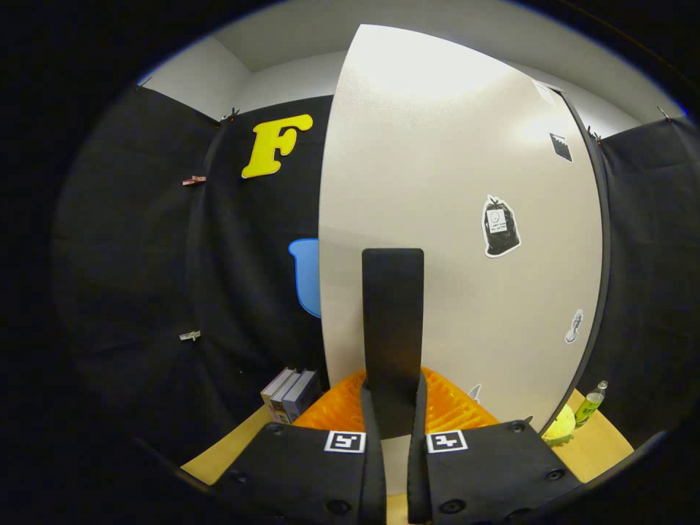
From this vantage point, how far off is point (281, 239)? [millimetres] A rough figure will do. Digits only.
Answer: 797
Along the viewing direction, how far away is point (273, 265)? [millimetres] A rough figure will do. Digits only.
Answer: 803
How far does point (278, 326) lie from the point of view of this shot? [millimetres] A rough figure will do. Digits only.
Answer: 803
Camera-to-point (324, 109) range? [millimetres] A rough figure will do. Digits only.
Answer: 782
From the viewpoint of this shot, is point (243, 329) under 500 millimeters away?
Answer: no
